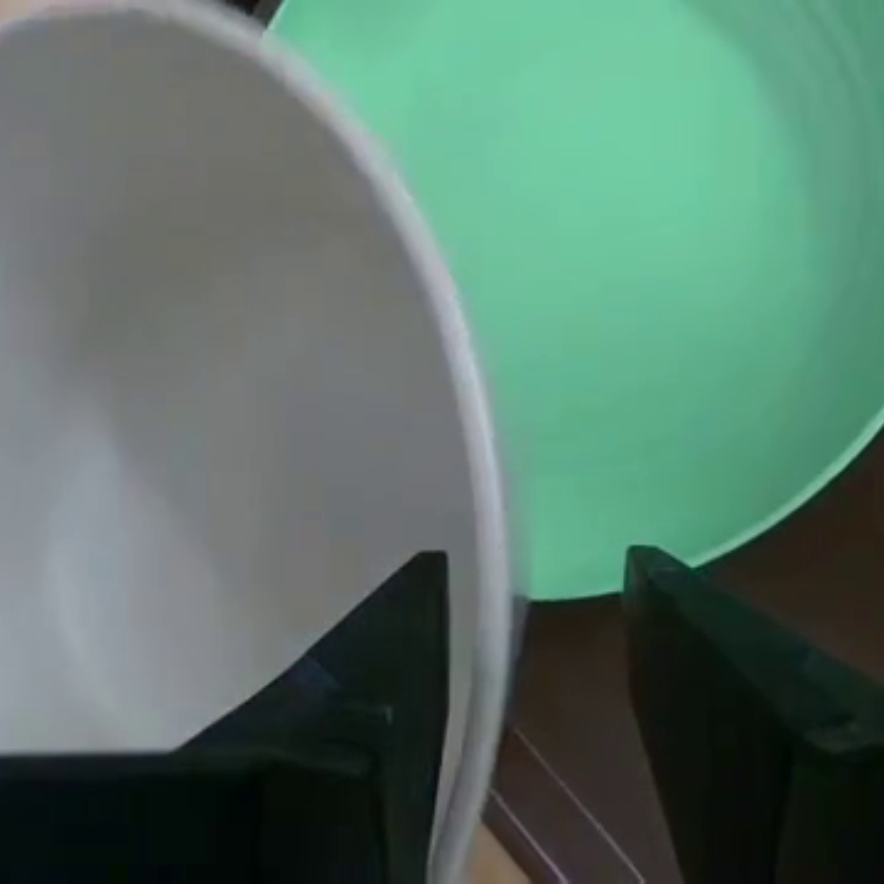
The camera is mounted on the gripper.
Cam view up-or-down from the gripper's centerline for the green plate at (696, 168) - up
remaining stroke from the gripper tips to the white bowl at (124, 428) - 77 millimetres
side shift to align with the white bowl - left by 87 millimetres
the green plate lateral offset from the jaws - right by 66 millimetres
